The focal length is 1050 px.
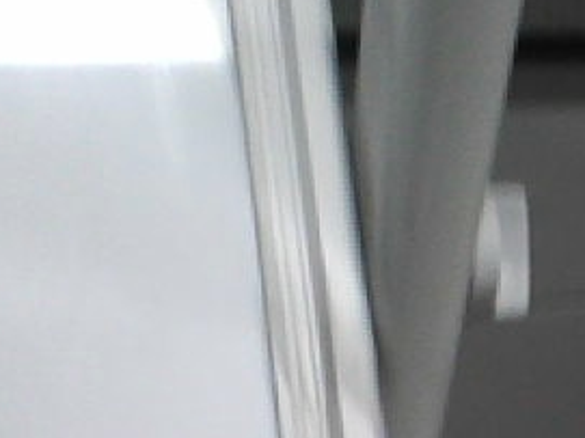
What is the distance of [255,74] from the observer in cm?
22.0

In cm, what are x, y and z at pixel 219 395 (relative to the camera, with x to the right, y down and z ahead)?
(-1.4, 3.4, 20.5)

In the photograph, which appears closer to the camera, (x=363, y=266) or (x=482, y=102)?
(x=482, y=102)

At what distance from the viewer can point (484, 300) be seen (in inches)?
8.38

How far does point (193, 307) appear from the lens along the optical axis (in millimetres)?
208

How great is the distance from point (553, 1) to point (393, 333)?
339 millimetres

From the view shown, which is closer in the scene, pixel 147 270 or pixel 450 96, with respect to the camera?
pixel 450 96

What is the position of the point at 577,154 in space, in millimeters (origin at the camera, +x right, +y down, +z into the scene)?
(153, -35, 561)

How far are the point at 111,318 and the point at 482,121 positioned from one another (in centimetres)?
8.2

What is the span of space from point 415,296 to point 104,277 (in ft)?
0.194

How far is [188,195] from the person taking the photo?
8.44 inches

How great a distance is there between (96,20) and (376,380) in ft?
0.297

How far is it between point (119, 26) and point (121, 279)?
0.169 feet

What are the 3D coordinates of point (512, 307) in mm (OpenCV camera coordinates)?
(46, 18, 215)

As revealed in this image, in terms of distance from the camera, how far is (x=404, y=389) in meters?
0.207

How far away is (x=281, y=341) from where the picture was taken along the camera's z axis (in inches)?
8.25

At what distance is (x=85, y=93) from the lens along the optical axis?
0.708 ft

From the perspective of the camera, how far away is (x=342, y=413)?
20.3 cm

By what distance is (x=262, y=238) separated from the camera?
213 mm

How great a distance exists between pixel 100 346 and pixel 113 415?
0.043 ft

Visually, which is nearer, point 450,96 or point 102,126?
point 450,96
